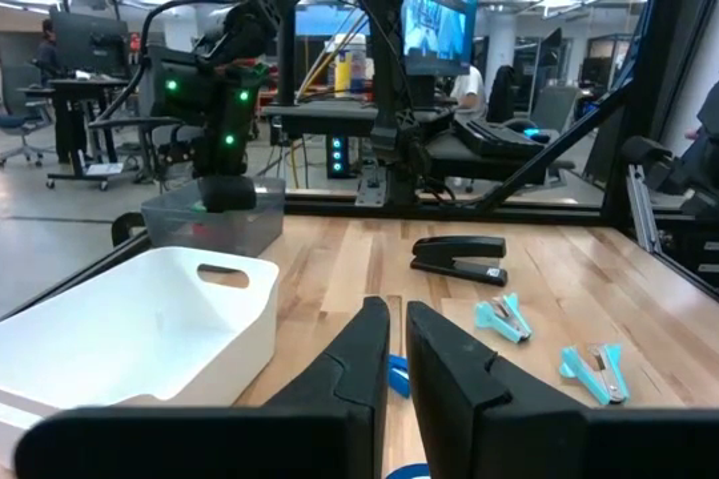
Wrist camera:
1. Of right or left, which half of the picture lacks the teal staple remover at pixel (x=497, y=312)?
Left
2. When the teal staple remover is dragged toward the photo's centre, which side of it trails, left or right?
Right
